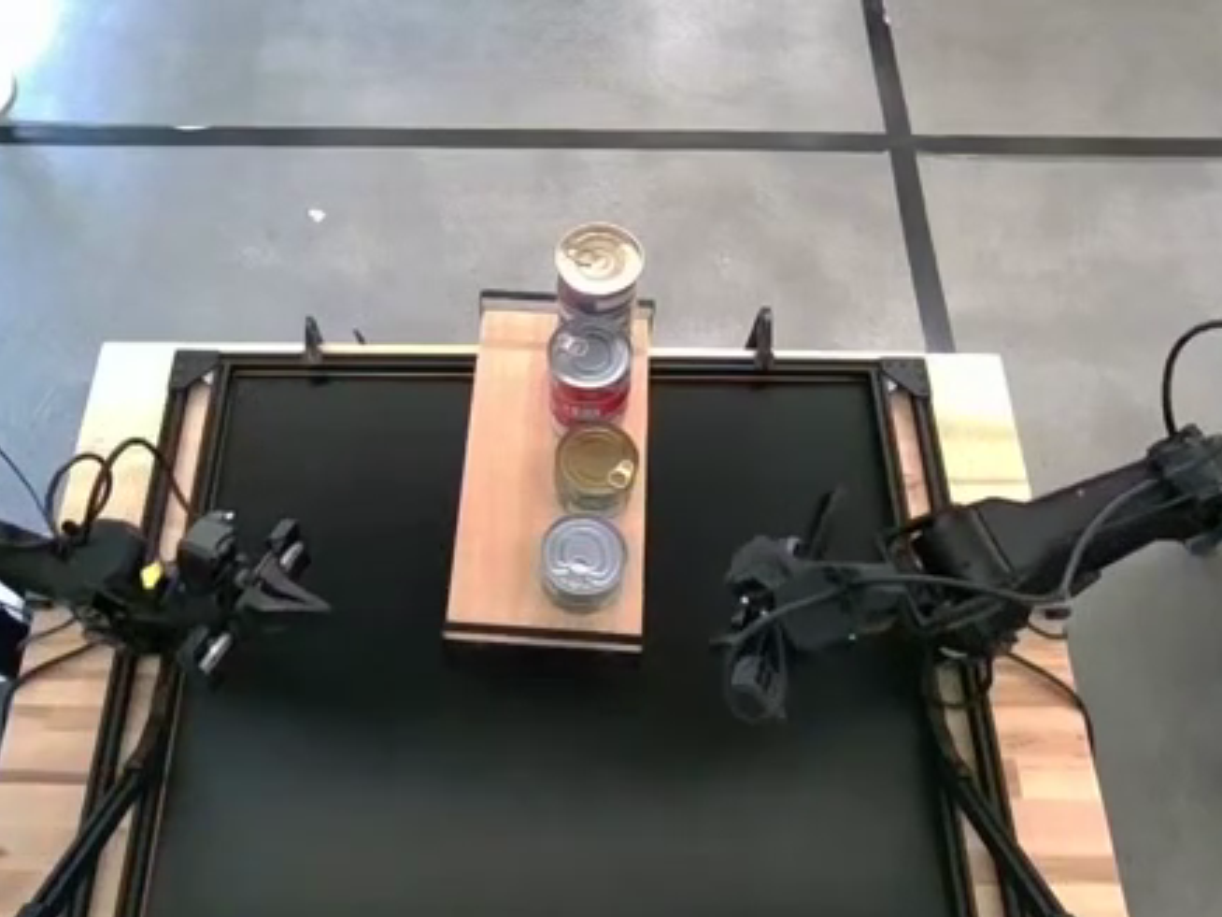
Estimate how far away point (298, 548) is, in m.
0.88
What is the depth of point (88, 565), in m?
0.75
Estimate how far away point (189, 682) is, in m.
0.75
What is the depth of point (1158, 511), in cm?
64.6
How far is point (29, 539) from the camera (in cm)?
83.7
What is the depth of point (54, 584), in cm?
83.0
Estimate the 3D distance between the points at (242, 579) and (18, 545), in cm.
21.4
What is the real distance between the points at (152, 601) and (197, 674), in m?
0.12
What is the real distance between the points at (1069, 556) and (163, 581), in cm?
82.9
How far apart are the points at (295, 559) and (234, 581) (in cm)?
8.5
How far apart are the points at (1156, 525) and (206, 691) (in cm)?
81.0
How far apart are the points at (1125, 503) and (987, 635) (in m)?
0.27
